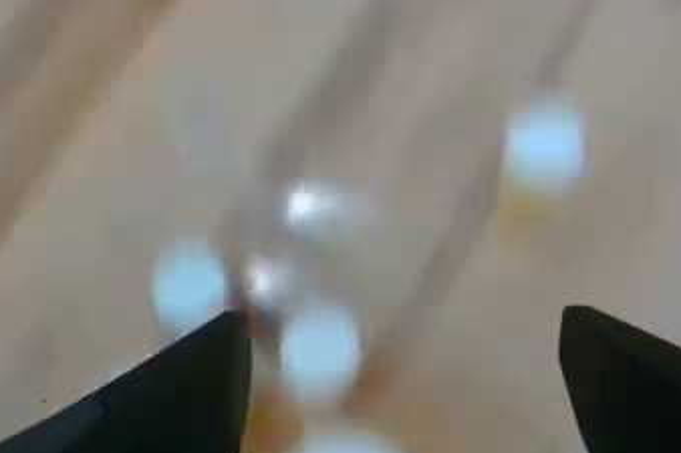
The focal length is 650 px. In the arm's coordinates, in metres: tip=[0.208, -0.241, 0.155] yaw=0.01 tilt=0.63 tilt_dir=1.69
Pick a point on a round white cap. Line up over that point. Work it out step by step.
Round white cap: pixel (321, 355)
Spot straight below the gripper: (402, 380)
Gap right in the picture ≈ -0.026 m
Gap up in the picture ≈ 0.005 m
Picture right, in the arm's axes = (cos(yaw), sin(yaw)) = (cos(0.01), sin(0.01)) = (1.000, 0.010)
Picture up, in the arm's axes = (-sin(yaw), cos(yaw)) = (-0.010, 1.000)
Move = gap right * picture right + gap up * picture up = -0.026 * (1.000, 0.010) + 0.005 * (-0.010, 1.000) = (-0.026, 0.005) m
Goal = tip + move = (0.208, -0.241) + (-0.026, 0.005) = (0.182, -0.236) m
Length of the move = sqrt((-0.026)^2 + 0.005^2) = 0.026 m
Lined up to begin with (within 0.02 m)? 0.026 >= 0.02, so no
